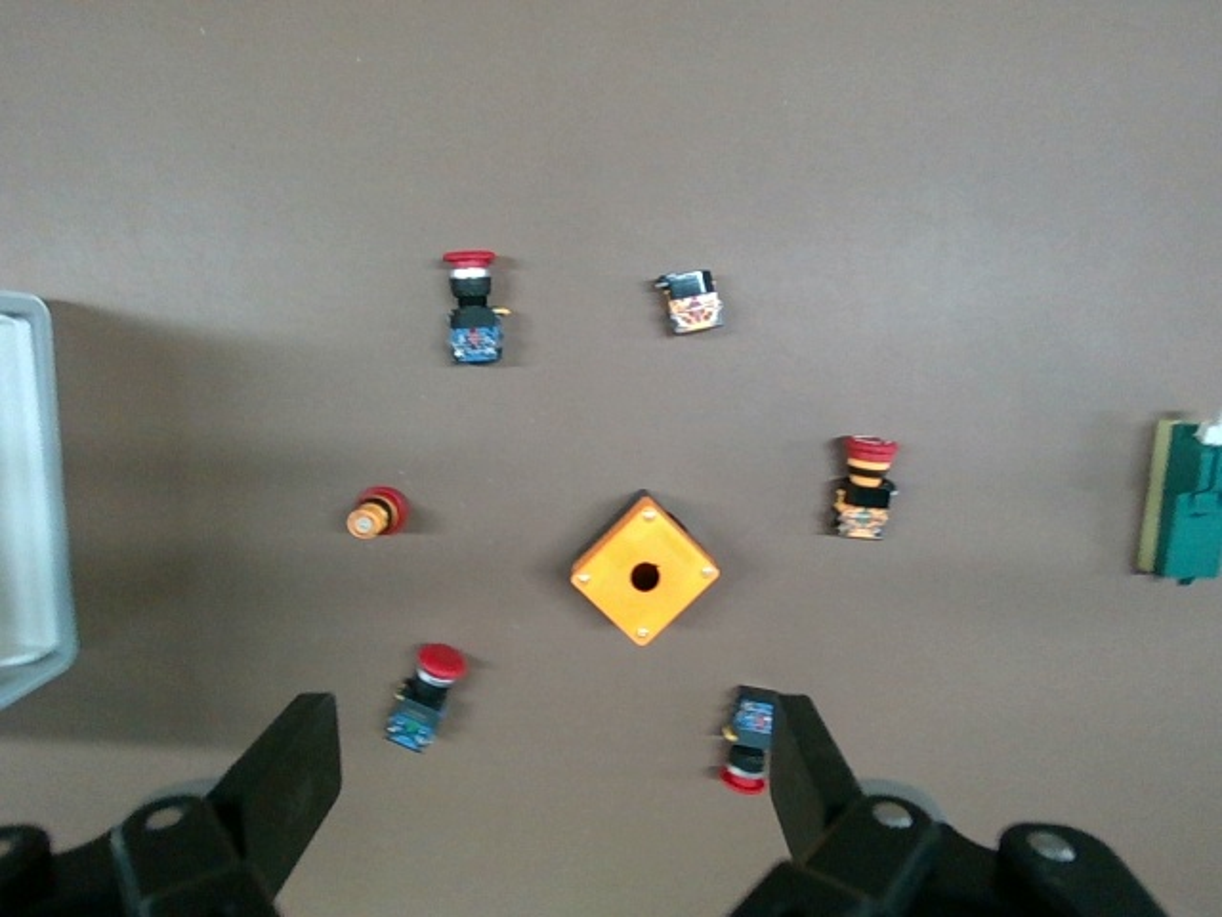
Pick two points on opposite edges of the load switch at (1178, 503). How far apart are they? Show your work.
Actual size ≈ 12.3 cm
Endpoints: (1178, 421), (1178, 581)
Apparent size = 581 - 421 = 160 px
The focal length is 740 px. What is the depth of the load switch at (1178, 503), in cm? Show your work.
Distance = focal length * actual size / apparent size = 740 * 12.3 / 160 = 56.9 cm
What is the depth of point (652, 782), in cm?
61.3
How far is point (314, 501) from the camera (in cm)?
56.9
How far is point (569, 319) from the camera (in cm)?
54.8
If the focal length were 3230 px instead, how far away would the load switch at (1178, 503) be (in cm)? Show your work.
Distance = focal length * actual size / apparent size = 3230 * 12.3 / 160 = 248.3 cm
